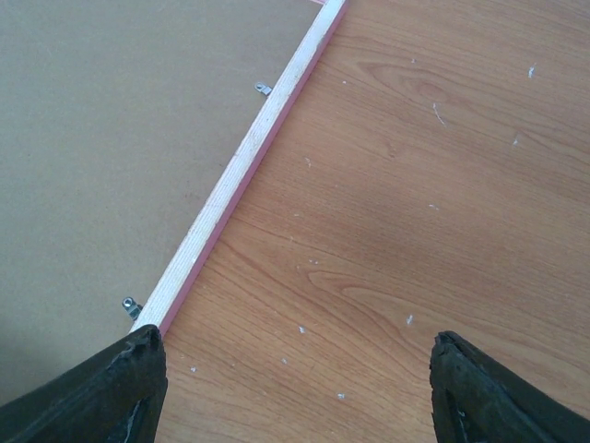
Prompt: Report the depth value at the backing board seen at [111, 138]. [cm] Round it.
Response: 28 cm

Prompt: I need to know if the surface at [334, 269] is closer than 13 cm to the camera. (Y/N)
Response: N

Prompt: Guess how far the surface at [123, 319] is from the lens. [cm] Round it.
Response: 24 cm

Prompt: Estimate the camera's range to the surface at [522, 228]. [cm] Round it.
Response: 28 cm

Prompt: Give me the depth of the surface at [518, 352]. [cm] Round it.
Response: 24 cm

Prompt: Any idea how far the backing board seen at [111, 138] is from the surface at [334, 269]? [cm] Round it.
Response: 20 cm

